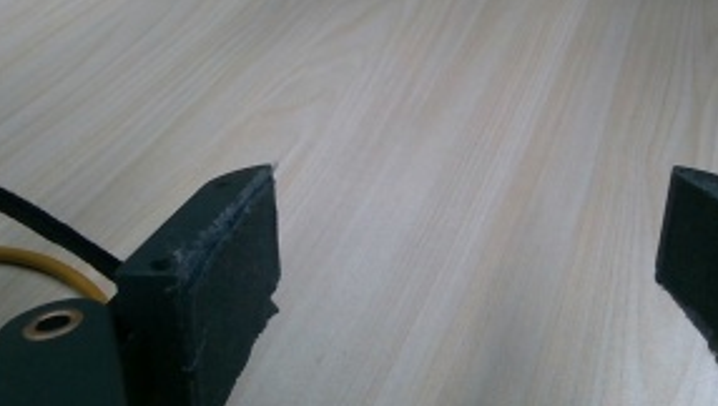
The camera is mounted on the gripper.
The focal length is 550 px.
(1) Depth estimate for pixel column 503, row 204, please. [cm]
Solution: about 21.1 centimeters
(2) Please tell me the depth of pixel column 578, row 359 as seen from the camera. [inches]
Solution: about 6.7 inches
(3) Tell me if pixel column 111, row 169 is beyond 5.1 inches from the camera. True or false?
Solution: true
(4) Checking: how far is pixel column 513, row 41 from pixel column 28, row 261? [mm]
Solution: about 236 millimeters
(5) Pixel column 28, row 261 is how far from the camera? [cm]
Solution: about 21.7 centimeters
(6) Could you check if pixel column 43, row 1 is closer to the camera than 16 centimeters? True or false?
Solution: false
